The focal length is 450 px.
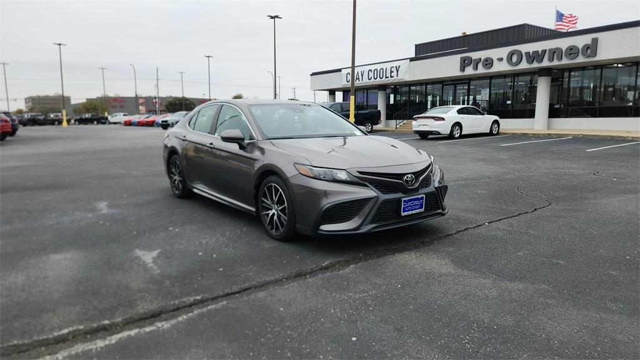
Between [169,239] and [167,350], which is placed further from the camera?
[169,239]

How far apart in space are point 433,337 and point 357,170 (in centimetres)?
186

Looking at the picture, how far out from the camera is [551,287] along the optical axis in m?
3.59

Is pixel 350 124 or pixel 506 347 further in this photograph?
pixel 350 124

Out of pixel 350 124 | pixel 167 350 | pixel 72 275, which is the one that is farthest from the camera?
pixel 350 124

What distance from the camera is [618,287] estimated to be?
358 cm

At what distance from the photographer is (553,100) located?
75.3ft

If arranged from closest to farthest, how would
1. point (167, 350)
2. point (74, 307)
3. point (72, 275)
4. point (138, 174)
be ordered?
point (167, 350) < point (74, 307) < point (72, 275) < point (138, 174)

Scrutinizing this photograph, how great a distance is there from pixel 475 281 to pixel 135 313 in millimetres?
2609

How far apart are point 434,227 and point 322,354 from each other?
293cm

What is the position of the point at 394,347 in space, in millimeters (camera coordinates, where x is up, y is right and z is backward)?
(-1005, 447, -2682)

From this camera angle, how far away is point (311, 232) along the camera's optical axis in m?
4.29

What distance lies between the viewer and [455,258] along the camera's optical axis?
4199 millimetres

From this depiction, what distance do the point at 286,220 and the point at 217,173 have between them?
60.9 inches

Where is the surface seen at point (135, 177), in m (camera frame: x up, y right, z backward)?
(0.06, -3.63, -8.84)

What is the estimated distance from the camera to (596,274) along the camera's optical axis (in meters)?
3.83

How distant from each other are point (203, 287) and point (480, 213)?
385 cm

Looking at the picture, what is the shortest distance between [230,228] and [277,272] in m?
1.50

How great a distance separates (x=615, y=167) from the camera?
987cm

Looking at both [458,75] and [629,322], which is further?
[458,75]

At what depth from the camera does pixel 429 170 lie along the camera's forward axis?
15.6ft

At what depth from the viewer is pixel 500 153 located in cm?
1301

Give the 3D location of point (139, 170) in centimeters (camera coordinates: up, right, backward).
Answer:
(20, -394, -977)
